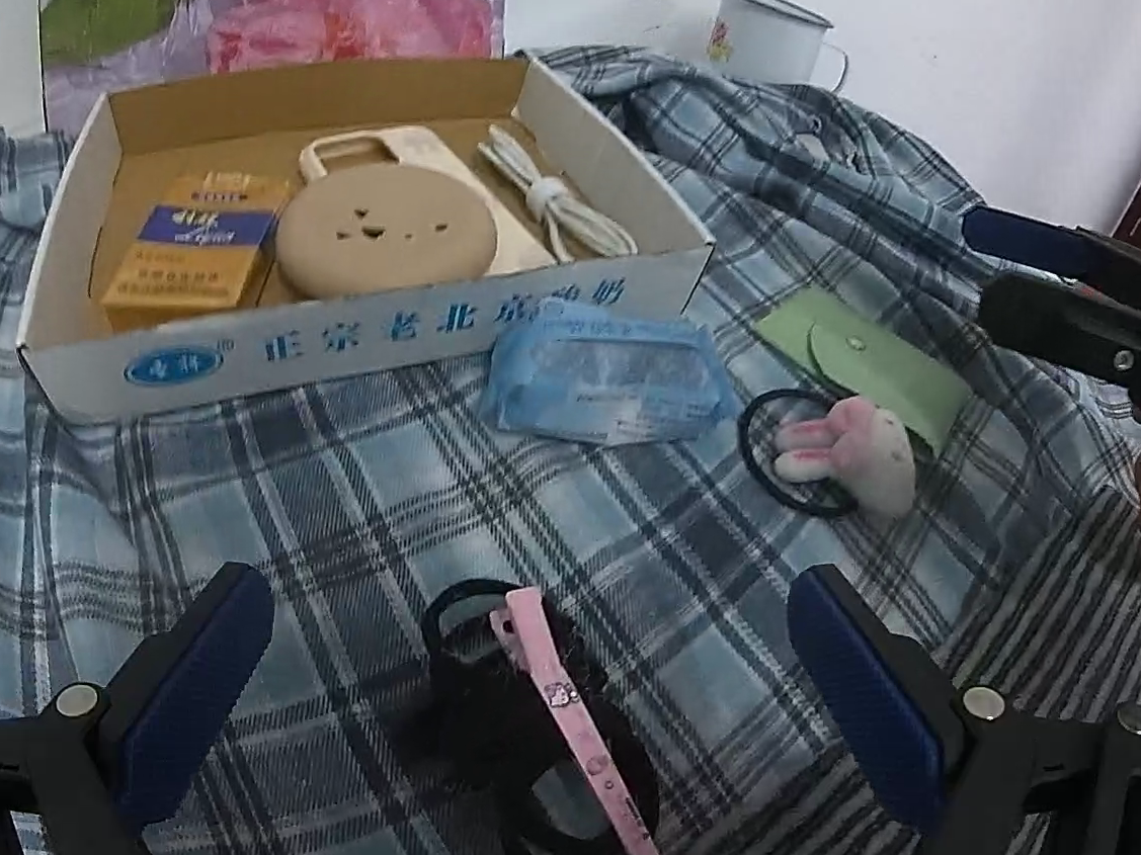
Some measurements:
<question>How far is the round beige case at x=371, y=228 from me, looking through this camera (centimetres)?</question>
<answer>21.4 cm.</answer>
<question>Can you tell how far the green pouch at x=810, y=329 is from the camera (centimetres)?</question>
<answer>25.4 cm.</answer>
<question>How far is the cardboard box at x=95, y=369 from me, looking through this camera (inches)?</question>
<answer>5.9 in.</answer>
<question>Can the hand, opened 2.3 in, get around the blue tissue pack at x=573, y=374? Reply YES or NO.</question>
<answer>YES.</answer>
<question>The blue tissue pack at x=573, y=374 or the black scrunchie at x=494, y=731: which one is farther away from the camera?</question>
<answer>The blue tissue pack.</answer>
